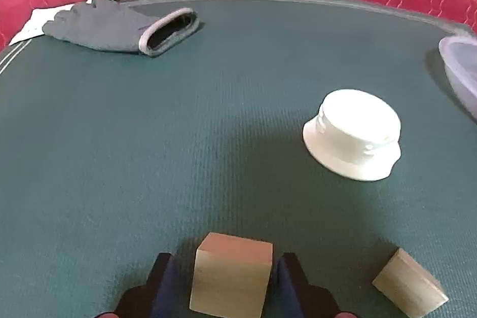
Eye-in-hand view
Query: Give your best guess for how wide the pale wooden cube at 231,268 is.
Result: 2.8 centimetres.
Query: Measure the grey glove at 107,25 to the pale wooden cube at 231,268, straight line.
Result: 28.3 centimetres.
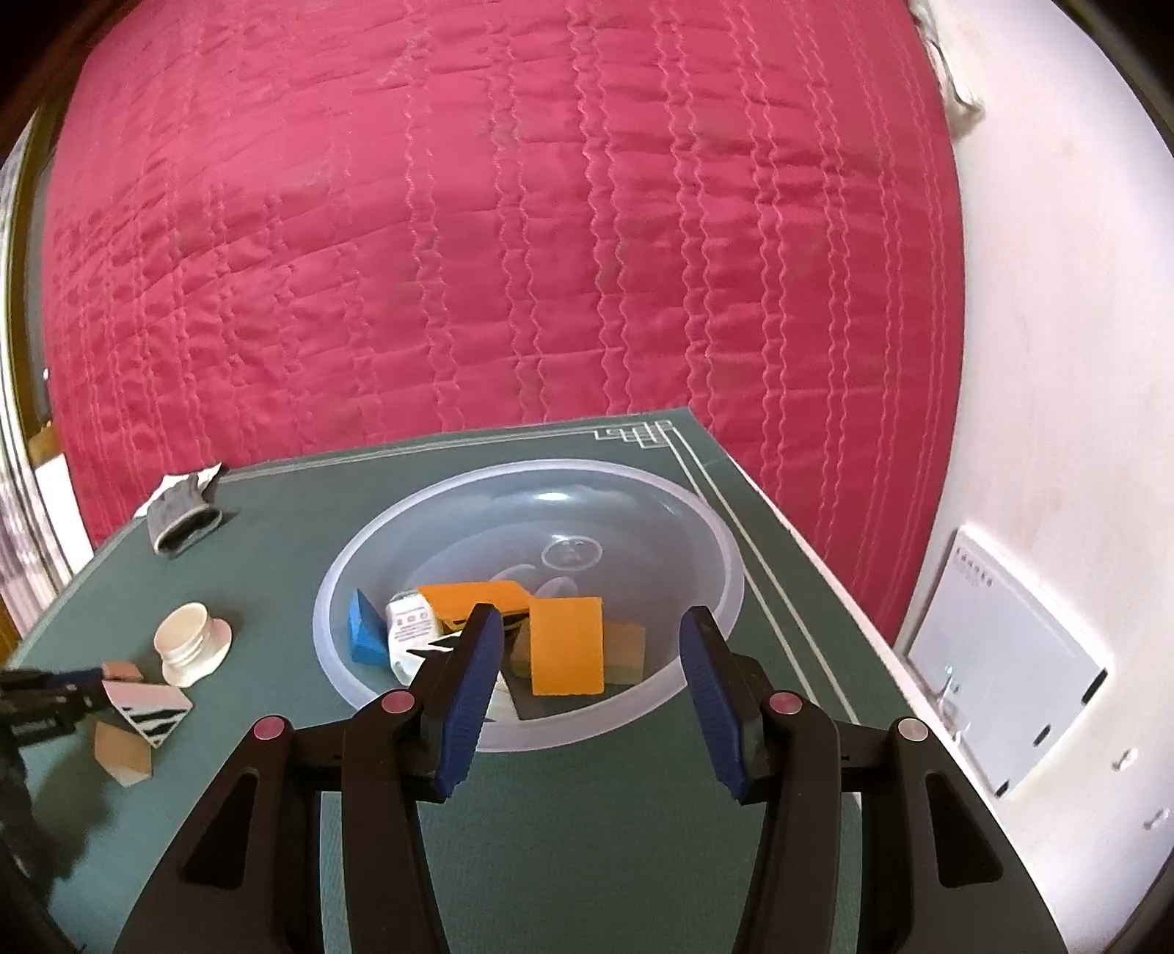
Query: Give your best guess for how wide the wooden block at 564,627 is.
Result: 3.0 centimetres.
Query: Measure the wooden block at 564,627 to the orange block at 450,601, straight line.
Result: 6.0 centimetres.
